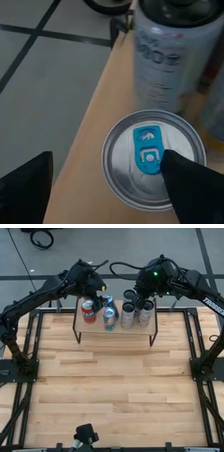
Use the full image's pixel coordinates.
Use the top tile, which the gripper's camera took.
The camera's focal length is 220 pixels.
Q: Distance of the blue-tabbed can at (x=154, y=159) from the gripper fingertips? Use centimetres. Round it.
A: The gap from the gripper tips to the blue-tabbed can at (x=154, y=159) is around 2 centimetres.
